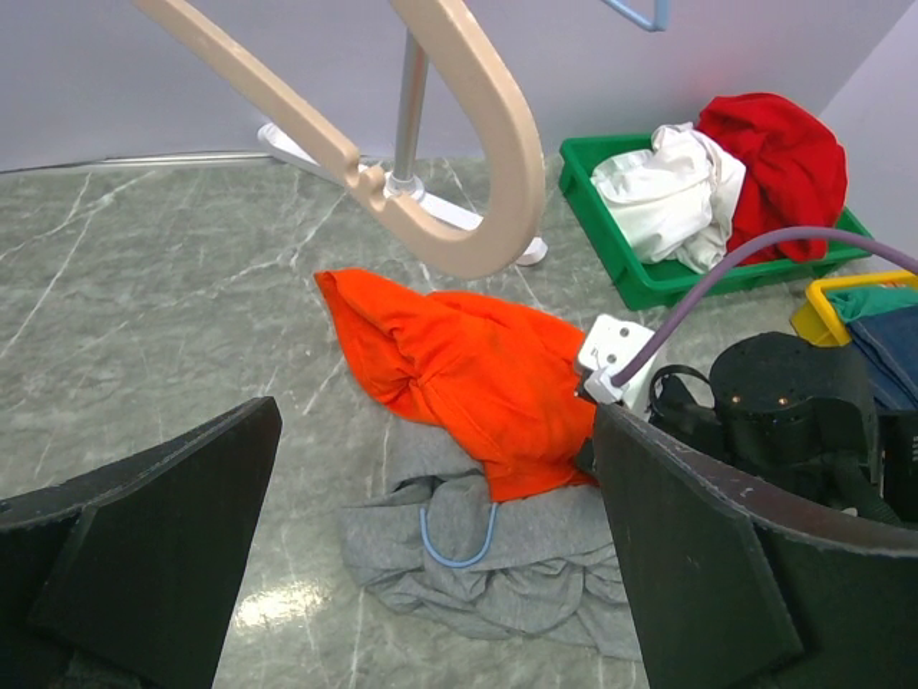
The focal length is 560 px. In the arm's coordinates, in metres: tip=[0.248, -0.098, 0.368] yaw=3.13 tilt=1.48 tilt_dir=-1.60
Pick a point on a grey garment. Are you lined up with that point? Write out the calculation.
Grey garment: pixel (547, 580)
Spot straight below the gripper: (361, 617)
Error right in the image ~ 0.134 m
Error up in the image ~ 0.024 m
Image right, in the arm's axes = (cos(yaw), sin(yaw)) = (cos(3.13), sin(3.13)) = (-1.000, 0.012)
Image up, in the arm's axes = (-sin(yaw), cos(yaw)) = (-0.012, -1.000)
Move = error right * image right + error up * image up = 0.134 * (-1.000, 0.012) + 0.024 * (-0.012, -1.000) = (-0.134, -0.022) m
New position = tip + move = (0.248, -0.098) + (-0.134, -0.022) = (0.114, -0.120) m
Distance to move = sqrt((-0.134)**2 + (-0.022)**2) = 0.136 m
Lined up (within 0.02 m)? 0.136 >= 0.02, so no
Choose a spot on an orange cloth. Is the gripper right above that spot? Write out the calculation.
Orange cloth: pixel (464, 362)
Spot straight below the gripper: (361, 617)
Error right in the image ~ 0.062 m
Error up in the image ~ 0.193 m
Image right, in the arm's axes = (cos(yaw), sin(yaw)) = (cos(3.13), sin(3.13)) = (-1.000, 0.012)
Image up, in the arm's axes = (-sin(yaw), cos(yaw)) = (-0.012, -1.000)
Move = error right * image right + error up * image up = 0.062 * (-1.000, 0.012) + 0.193 * (-0.012, -1.000) = (-0.064, -0.192) m
New position = tip + move = (0.248, -0.098) + (-0.064, -0.192) = (0.184, -0.290) m
Distance to move = sqrt((-0.064)**2 + (-0.192)**2) = 0.202 m
Lined up (within 0.02 m)? 0.202 >= 0.02, so no
